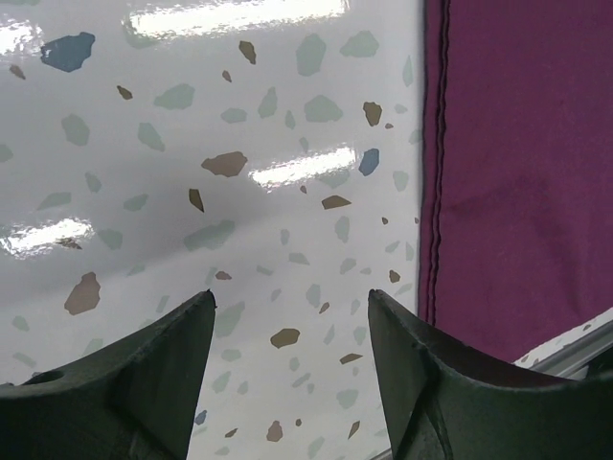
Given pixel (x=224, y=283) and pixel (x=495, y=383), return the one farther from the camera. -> pixel (x=224, y=283)
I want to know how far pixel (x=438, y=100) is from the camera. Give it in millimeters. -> 208
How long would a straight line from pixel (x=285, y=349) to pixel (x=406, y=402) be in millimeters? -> 149
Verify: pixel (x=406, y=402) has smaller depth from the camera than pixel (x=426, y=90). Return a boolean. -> true
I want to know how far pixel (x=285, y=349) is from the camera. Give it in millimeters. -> 235
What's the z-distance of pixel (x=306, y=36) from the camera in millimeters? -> 170
